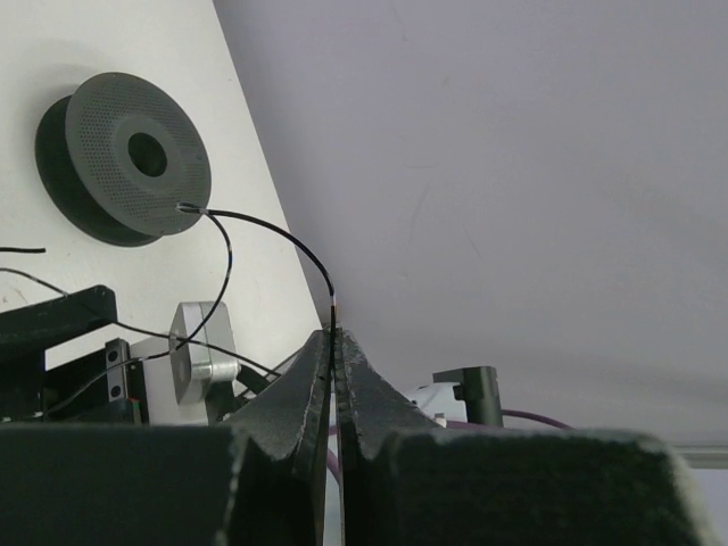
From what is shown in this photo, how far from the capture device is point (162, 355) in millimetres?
251

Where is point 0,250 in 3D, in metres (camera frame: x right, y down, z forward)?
(-0.364, -0.022, 0.467)

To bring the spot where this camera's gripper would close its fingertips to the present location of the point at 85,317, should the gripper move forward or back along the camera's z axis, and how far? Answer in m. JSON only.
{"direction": "forward", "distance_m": 0.100}

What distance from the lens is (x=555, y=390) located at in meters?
0.864

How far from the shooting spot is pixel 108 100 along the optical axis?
54.1 cm

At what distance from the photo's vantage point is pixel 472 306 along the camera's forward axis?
2.859 ft

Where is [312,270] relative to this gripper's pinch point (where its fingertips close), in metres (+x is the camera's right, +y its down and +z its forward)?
(-0.096, -0.025, 0.817)

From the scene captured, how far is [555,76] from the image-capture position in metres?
0.712

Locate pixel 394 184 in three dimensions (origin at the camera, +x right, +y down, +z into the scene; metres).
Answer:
(0.048, -0.150, 0.859)

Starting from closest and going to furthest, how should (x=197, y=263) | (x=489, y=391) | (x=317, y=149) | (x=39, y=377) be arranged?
(x=39, y=377)
(x=489, y=391)
(x=197, y=263)
(x=317, y=149)

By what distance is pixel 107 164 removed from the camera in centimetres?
52.3

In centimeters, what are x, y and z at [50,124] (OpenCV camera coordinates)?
(-35.1, -16.5, 52.8)

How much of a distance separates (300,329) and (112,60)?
0.511 meters

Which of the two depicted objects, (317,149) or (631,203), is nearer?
(631,203)

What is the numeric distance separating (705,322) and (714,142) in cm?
25.7

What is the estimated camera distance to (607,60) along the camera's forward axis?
2.236 feet

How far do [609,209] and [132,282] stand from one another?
2.204 feet

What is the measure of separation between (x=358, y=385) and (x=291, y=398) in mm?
14

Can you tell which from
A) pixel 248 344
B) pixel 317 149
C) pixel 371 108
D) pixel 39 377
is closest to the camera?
pixel 39 377

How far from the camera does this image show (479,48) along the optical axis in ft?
2.430

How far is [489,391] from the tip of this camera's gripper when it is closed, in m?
0.283

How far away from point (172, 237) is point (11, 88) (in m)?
0.247

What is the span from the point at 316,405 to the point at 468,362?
0.856 m

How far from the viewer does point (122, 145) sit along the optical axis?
546 mm

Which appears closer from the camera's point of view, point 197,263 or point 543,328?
point 197,263

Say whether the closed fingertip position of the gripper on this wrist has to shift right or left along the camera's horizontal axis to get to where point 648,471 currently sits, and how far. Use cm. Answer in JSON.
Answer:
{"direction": "right", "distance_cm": 2.9}
